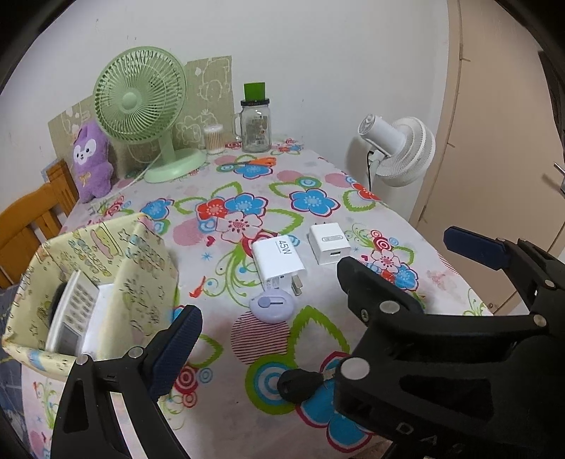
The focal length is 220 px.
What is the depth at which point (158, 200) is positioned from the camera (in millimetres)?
373

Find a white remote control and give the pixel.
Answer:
[72,311]

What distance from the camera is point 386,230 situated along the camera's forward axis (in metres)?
0.301

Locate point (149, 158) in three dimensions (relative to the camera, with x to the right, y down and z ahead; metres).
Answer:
(-0.400, -0.262, 0.515)

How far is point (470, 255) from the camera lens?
0.362ft

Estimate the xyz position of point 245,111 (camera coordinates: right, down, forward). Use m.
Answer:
(-0.094, -0.329, 0.445)

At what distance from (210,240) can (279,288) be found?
0.123 metres

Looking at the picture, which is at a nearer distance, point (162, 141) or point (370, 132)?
point (162, 141)

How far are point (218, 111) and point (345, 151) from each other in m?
0.512

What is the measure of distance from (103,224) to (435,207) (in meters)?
1.399

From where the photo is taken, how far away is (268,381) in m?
0.161

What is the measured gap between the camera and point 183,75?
27.3cm

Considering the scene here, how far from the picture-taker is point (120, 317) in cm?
10.7

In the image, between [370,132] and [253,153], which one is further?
[370,132]

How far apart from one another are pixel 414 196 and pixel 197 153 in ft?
4.036

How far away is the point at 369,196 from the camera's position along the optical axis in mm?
372

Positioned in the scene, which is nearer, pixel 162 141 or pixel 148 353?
pixel 148 353

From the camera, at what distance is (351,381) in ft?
0.142

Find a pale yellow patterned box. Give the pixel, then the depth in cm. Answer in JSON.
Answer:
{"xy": [106, 279], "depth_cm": 20.5}
